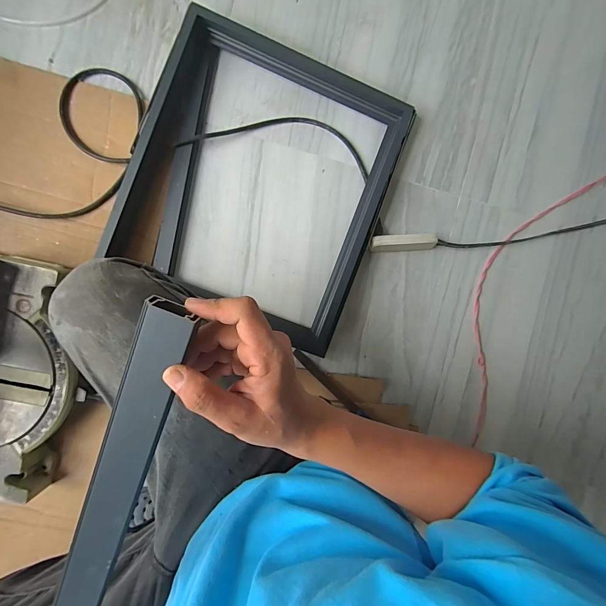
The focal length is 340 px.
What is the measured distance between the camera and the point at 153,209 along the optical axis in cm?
70.9

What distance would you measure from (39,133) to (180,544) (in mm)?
799

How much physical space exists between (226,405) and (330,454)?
10.3 centimetres

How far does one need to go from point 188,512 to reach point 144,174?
1.944ft

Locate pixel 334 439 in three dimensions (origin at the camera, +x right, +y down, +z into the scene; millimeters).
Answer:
(26, 112, 276)

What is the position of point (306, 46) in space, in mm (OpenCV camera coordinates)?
(7, -561, 741)

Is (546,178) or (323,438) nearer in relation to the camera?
(323,438)

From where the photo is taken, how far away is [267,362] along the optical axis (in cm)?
23.6

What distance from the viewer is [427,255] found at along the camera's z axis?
78.1 centimetres

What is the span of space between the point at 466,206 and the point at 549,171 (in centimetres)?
22.2

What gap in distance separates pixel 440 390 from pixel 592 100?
78.5 cm

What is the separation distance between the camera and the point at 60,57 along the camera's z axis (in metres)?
0.69

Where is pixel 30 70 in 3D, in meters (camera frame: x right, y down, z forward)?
(-0.550, -0.469, 0.683)

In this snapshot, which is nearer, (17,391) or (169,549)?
(169,549)

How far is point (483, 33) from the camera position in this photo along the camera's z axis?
2.564ft

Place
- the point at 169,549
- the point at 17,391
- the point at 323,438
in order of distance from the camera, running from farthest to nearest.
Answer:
1. the point at 17,391
2. the point at 169,549
3. the point at 323,438

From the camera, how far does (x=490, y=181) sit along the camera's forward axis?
2.621 feet

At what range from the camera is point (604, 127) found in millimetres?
810

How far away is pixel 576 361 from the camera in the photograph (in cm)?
81.5

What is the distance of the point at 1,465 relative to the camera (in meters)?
0.65

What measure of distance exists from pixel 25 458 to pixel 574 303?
4.089 ft

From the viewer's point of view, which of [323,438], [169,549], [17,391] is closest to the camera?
[323,438]

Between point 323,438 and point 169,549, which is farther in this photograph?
point 169,549
